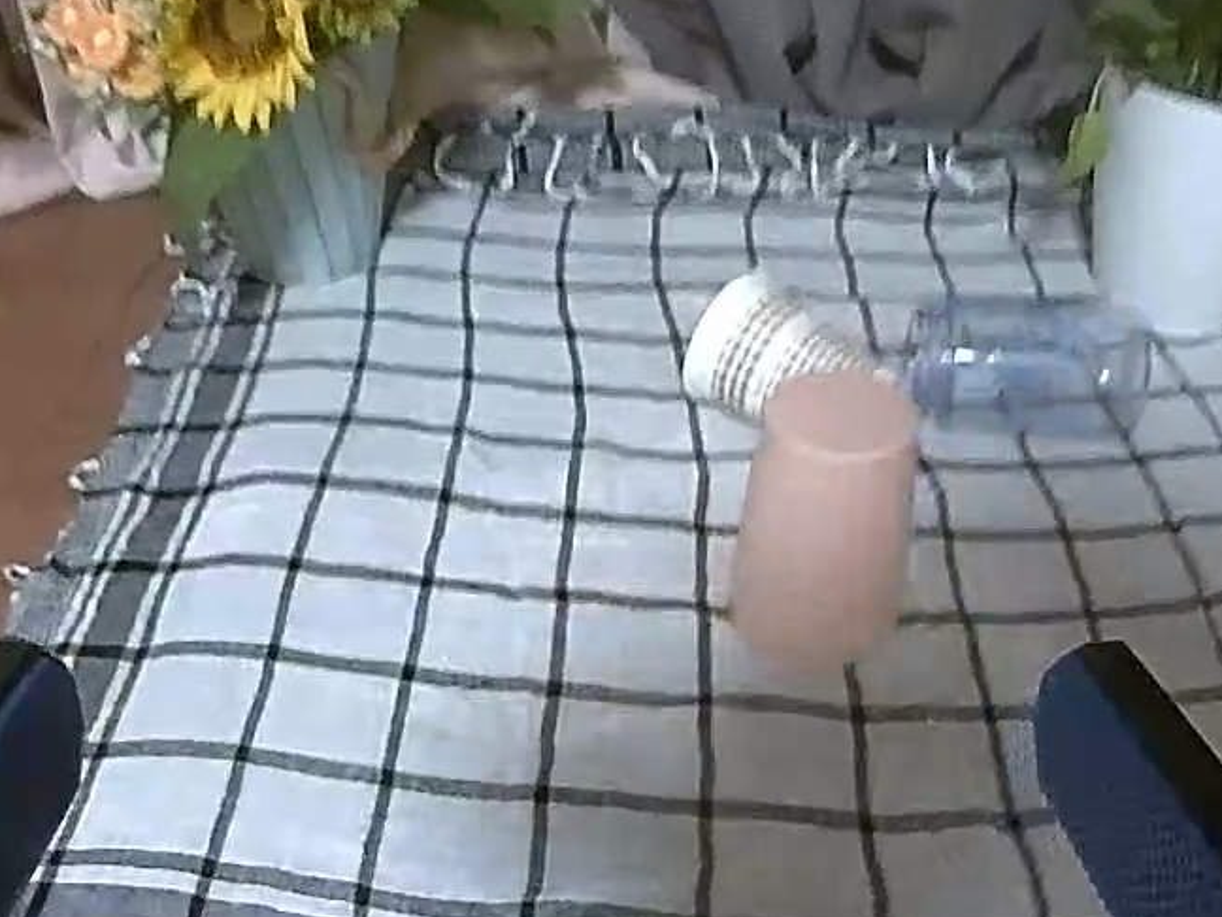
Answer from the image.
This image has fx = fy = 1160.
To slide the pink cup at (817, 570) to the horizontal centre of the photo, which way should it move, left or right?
Left
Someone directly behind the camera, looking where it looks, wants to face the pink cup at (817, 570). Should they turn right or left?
Right
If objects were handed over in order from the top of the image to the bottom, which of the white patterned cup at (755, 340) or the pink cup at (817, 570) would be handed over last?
The pink cup
